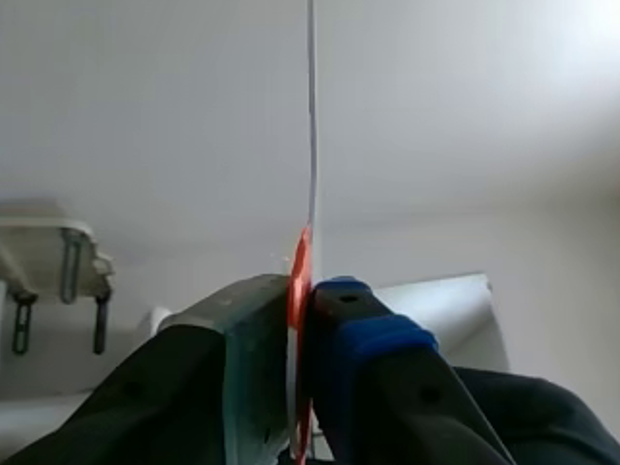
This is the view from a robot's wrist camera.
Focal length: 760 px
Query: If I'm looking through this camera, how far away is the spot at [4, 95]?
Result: About 161.3 centimetres
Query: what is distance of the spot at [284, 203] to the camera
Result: About 230.0 centimetres
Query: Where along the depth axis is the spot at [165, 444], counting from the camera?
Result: About 8.3 centimetres
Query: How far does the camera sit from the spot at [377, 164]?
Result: About 215.2 centimetres
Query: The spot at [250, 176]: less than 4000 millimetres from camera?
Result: Yes
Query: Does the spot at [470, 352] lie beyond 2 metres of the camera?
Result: Yes
